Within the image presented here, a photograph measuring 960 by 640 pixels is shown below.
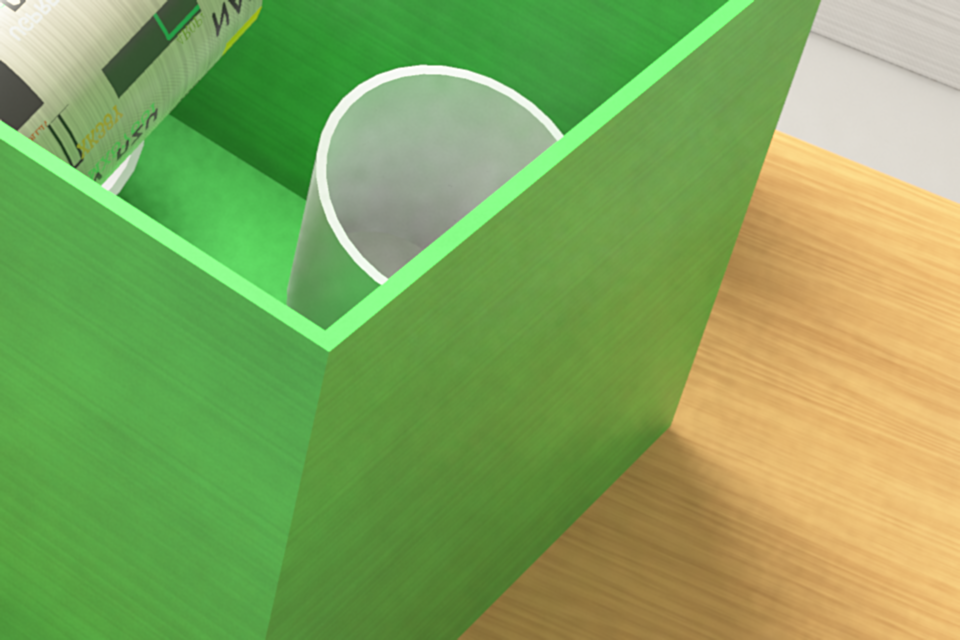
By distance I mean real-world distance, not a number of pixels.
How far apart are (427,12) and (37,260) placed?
270 millimetres

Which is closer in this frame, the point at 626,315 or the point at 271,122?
the point at 626,315

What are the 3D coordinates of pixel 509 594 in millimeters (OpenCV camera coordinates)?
(10, 90, 884)

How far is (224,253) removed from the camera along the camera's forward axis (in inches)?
38.17

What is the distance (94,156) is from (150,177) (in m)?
0.219

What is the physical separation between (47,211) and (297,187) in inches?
13.16

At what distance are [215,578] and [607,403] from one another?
7.91 inches

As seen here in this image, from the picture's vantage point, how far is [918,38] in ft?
8.613

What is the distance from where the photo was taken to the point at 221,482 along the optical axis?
0.681 metres

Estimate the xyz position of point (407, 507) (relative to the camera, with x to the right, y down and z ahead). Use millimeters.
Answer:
(-20, 52, 747)

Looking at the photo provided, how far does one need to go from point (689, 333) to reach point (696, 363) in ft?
0.246

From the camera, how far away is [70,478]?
718 mm

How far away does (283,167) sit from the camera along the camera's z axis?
997mm

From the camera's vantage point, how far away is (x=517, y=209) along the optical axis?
691mm

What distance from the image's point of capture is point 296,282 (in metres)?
0.868

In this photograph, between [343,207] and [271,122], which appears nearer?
[343,207]

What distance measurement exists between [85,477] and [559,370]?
0.157 metres

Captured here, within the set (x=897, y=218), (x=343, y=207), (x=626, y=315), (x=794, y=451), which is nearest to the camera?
(x=626, y=315)

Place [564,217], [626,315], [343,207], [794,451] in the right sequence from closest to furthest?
[564,217] → [626,315] → [343,207] → [794,451]

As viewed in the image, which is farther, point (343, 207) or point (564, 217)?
point (343, 207)

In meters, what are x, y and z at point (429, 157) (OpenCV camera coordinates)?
(-0.016, -0.053, 0.882)

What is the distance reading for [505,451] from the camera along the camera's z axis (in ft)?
2.619

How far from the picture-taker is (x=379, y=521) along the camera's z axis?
732mm
